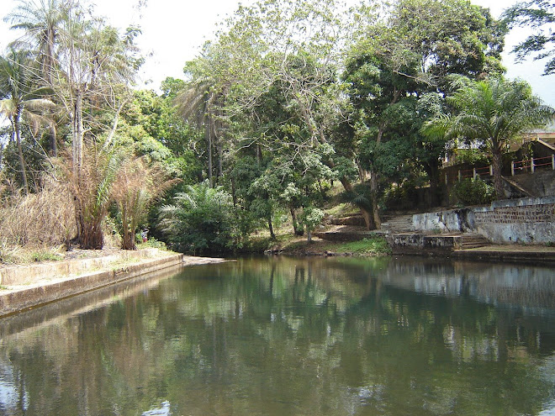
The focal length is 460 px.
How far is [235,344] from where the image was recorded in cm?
612

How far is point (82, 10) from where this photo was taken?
15.7m

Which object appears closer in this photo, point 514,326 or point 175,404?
point 175,404

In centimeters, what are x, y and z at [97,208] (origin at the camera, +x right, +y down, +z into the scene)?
(-557, 3, 1441)

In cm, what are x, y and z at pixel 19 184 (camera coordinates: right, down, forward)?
(-1410, -129, 2541)

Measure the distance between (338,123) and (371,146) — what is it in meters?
2.21

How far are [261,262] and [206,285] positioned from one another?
28.0 ft

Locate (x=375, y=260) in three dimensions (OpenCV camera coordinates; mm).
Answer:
(4177, 2223, 19797)

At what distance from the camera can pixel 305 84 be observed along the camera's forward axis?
23234 mm

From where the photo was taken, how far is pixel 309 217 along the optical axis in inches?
943

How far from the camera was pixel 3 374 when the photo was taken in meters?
5.03

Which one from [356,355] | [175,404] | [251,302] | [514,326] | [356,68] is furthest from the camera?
[356,68]

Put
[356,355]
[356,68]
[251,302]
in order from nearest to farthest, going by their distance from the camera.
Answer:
[356,355] → [251,302] → [356,68]

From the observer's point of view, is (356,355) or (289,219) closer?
(356,355)

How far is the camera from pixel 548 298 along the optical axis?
8.77 metres

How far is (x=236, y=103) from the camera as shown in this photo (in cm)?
2425

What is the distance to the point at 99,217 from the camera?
14.5 m

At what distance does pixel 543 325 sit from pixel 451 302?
7.02ft

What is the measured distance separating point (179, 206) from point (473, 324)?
907 inches

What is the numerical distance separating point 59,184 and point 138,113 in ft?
50.2

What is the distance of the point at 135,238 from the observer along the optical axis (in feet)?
68.1

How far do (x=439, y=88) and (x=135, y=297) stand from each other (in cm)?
1924

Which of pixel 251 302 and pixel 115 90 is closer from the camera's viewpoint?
pixel 251 302
